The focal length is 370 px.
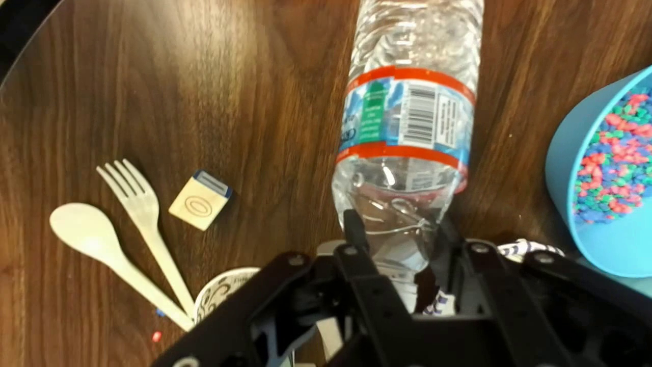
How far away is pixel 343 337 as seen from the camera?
0.112 meters

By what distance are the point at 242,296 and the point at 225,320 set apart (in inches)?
0.41

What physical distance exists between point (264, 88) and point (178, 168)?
0.088m

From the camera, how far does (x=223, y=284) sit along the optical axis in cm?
30.6

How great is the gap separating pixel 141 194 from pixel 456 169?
0.229 metres

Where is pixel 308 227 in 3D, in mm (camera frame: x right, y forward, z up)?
(-17, 313, -34)

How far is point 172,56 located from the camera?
0.254m

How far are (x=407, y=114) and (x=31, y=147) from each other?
261 mm

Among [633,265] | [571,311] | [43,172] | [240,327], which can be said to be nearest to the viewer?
[240,327]

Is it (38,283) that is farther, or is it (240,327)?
(38,283)

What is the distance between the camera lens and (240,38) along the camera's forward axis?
0.841ft

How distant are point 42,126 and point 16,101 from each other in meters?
0.021

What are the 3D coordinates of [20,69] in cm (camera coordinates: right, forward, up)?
(-20.0, 24.2, 7.6)

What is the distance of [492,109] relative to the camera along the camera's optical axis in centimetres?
30.4

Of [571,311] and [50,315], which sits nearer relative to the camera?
[571,311]

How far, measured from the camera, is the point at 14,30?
0.235 m

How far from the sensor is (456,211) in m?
0.332

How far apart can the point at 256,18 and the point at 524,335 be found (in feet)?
0.801

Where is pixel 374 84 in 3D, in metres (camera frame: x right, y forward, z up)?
(0.020, 0.166, 0.045)

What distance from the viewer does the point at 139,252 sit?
297mm

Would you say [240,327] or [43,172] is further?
[43,172]

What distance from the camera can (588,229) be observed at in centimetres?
32.4

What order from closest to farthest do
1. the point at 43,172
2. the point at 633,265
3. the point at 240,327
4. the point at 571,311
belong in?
the point at 240,327 < the point at 571,311 < the point at 43,172 < the point at 633,265
